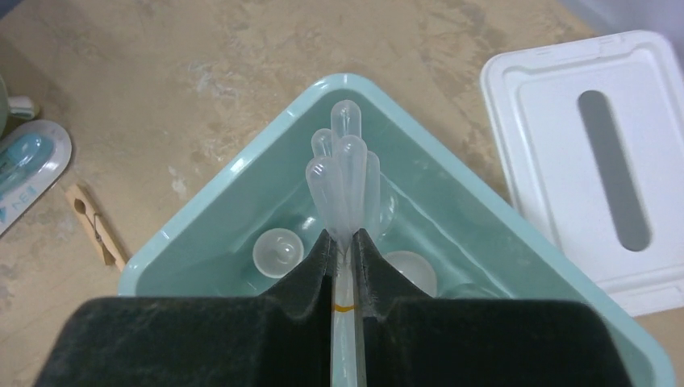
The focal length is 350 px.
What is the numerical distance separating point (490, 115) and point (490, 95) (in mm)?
21

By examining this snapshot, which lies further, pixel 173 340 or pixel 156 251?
pixel 156 251

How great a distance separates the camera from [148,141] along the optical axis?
0.371m

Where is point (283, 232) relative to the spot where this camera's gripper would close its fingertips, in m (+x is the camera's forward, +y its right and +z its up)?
(0.171, -0.058, -0.015)

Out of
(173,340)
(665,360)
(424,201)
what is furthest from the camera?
(424,201)

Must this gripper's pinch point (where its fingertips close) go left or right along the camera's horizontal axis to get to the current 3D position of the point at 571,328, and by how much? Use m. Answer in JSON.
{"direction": "right", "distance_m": 0.023}

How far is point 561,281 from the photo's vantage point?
21.8 centimetres

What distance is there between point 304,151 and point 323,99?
2.04 inches

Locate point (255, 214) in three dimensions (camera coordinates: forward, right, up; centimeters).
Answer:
(29.3, -7.8, -1.3)

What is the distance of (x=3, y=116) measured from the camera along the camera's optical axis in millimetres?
335

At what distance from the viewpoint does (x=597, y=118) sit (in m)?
0.366

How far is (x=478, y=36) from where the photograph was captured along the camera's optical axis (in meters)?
0.391

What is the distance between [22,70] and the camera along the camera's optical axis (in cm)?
38.1

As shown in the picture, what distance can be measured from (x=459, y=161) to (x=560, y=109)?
0.225 metres

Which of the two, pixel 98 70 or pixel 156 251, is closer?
pixel 156 251

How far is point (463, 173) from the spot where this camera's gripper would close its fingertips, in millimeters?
107

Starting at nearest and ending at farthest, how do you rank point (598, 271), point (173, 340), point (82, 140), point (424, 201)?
point (173, 340) → point (424, 201) → point (598, 271) → point (82, 140)

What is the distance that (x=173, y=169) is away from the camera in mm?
366

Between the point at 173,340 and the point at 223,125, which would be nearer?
the point at 173,340

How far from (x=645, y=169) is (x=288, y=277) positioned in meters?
0.421

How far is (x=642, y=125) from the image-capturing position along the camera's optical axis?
0.365m

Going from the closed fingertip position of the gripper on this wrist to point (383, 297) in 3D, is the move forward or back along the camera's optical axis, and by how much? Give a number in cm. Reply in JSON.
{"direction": "back", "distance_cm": 7.2}

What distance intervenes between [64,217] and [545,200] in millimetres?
495

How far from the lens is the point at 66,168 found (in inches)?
14.38

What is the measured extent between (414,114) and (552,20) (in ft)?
0.649

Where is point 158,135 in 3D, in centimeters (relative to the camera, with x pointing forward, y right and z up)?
(37.1, -20.3, 6.8)

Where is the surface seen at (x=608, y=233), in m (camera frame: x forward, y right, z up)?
(0.347, 0.261, -0.034)
